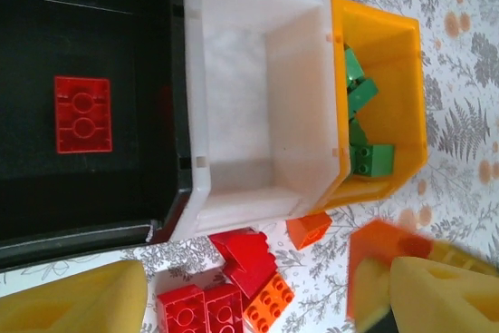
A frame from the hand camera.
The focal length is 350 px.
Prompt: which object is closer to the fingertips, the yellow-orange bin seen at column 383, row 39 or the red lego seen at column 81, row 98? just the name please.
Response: The red lego.

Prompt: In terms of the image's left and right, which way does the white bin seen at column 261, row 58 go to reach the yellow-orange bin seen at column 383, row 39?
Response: Right.

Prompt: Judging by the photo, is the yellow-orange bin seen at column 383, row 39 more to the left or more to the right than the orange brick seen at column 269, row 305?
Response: Right.

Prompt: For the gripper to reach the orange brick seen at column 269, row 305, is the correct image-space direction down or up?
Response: Down.

